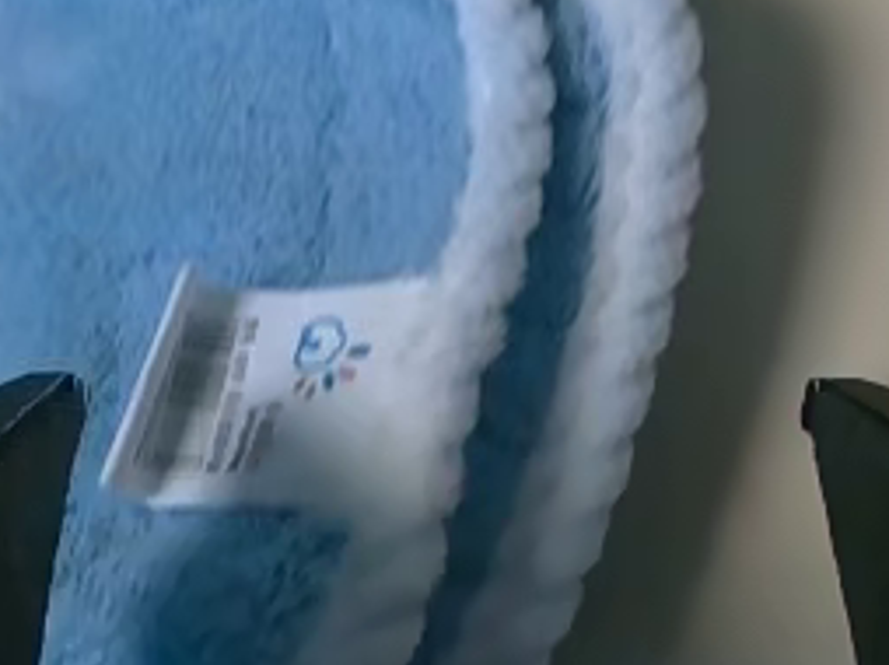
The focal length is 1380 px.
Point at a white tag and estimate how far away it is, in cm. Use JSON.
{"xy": [278, 397], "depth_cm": 14.2}
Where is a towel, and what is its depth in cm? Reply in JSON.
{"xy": [323, 54], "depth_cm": 15.5}
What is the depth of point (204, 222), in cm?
16.0
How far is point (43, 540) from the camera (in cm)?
11.5
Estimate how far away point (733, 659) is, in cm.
12.8
